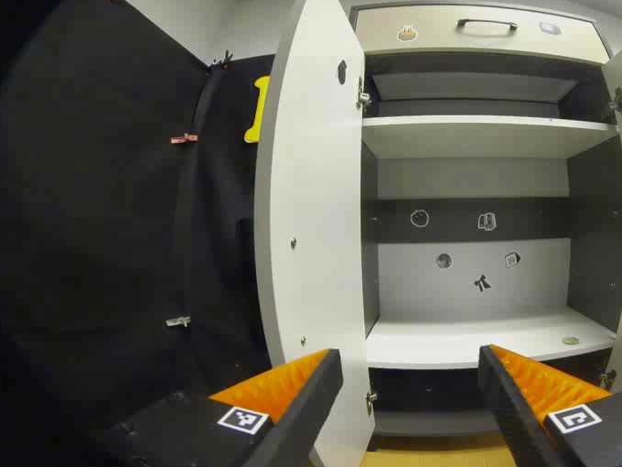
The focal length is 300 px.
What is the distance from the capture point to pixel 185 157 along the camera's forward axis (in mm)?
1050

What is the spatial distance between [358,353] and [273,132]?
369 millimetres

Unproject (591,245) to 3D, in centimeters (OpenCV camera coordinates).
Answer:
(56.9, 4.5, 40.0)

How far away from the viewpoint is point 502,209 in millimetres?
586

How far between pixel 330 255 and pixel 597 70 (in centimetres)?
63.5

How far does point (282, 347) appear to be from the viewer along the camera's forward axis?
219 mm

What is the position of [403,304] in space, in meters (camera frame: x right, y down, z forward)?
(0.224, 0.207, 0.694)

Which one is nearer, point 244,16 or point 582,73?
point 582,73

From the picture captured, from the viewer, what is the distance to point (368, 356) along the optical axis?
1.528 ft

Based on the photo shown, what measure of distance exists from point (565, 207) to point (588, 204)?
11.7 centimetres

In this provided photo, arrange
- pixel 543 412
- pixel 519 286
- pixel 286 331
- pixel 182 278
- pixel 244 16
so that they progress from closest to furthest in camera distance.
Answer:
pixel 543 412 → pixel 286 331 → pixel 519 286 → pixel 182 278 → pixel 244 16

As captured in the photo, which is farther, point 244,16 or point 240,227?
point 244,16

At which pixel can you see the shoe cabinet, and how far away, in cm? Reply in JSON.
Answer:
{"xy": [480, 182], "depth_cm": 60.4}

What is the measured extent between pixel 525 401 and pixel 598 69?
65.7 centimetres

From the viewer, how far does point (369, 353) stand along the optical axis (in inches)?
18.66

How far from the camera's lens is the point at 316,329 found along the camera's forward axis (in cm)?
28.6

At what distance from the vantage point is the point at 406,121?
0.428m

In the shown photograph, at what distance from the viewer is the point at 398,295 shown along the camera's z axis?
69.8 centimetres
